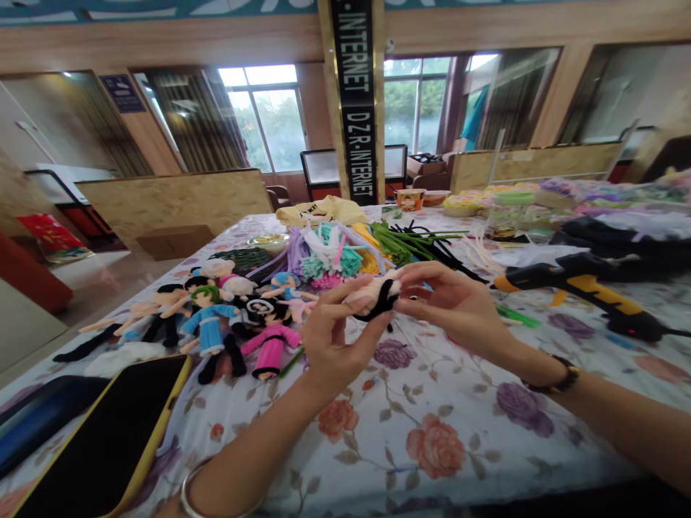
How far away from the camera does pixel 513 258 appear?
47.3 centimetres

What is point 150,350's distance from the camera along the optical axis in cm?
31.6

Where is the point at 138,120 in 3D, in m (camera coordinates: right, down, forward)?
(-1.719, -1.528, 1.970)

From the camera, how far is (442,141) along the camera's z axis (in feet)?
12.59

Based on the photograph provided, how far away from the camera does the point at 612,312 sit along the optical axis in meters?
0.29

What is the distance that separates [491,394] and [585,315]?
0.769 ft

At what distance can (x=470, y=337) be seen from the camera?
178mm

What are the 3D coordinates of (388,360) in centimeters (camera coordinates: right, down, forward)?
(5.3, 16.9, 28.2)

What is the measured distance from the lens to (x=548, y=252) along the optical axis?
409 millimetres

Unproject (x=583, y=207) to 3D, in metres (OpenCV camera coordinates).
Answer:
(0.710, -0.204, 0.678)

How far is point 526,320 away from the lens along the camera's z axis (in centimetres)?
32.1

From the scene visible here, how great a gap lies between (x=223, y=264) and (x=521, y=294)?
0.51 m

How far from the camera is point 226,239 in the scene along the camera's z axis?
2.801 ft

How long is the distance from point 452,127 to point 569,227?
168.20 inches

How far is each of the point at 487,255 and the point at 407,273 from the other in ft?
1.40

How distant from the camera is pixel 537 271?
32.2 centimetres
